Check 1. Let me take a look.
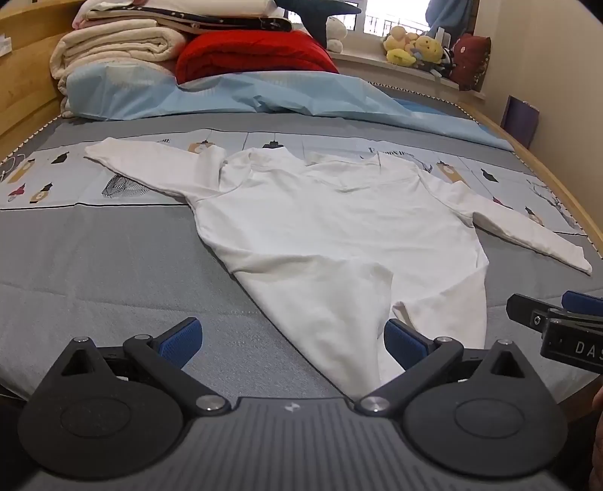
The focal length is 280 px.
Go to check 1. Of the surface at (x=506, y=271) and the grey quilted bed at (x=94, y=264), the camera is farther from the surface at (x=506, y=271).
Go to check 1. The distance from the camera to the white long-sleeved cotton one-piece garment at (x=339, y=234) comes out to 16 inches.
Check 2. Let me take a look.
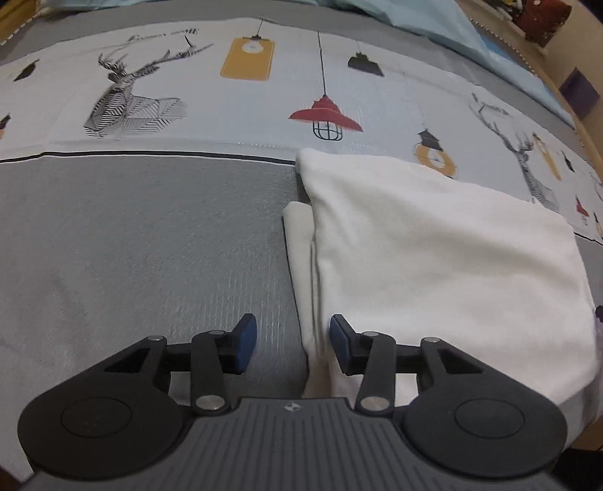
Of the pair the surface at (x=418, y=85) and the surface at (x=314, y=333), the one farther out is the surface at (x=418, y=85).
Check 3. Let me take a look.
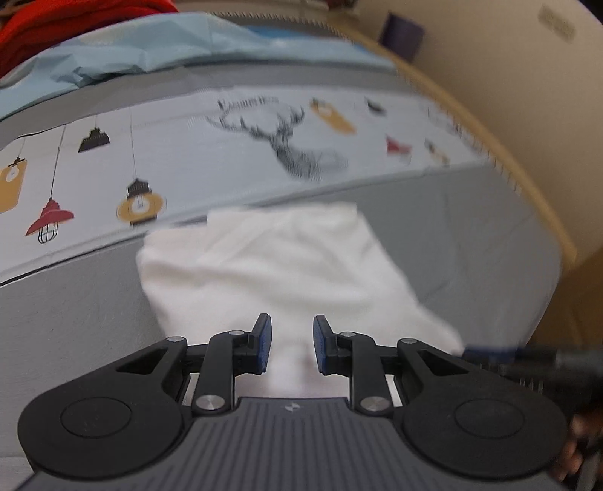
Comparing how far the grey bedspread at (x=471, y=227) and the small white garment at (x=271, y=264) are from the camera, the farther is the grey bedspread.
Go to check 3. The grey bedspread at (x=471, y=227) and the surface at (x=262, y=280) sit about 16 inches from each other.
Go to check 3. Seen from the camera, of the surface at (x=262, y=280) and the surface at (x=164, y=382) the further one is the surface at (x=262, y=280).
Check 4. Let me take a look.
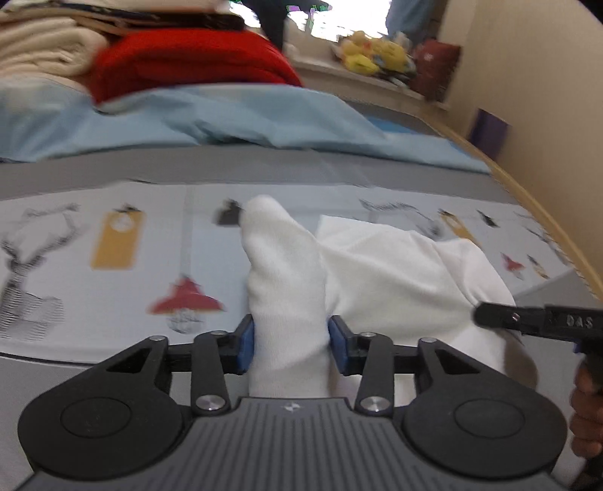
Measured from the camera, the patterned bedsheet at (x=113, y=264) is 11 inches away.
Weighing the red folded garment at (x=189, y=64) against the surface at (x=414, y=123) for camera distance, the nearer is the red folded garment at (x=189, y=64).
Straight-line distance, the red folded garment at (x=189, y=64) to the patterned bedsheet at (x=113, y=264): 20 inches.
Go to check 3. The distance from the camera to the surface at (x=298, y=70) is 25 inches.
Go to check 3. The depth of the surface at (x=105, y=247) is 10 inches.
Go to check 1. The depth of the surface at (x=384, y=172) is 22 inches.
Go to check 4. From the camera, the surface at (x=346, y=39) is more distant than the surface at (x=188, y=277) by 35 inches.
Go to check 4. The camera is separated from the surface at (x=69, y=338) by 8 inches.
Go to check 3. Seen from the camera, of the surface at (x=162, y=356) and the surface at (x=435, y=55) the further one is the surface at (x=435, y=55).
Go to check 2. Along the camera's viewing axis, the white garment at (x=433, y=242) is 7 inches out.
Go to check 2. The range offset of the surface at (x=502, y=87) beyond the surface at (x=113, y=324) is 12 inches.
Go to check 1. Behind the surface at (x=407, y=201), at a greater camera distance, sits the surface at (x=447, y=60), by 26 inches.
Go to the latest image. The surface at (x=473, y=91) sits 42 inches from the camera.
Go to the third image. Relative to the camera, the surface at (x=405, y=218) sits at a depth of 16 inches.
